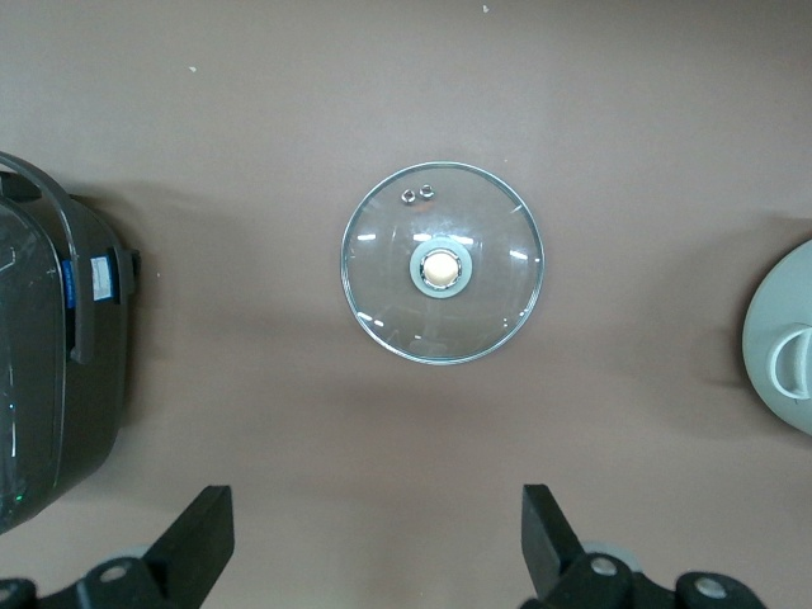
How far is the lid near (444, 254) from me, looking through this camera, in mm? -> 566
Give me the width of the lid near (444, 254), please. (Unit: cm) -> 24.1
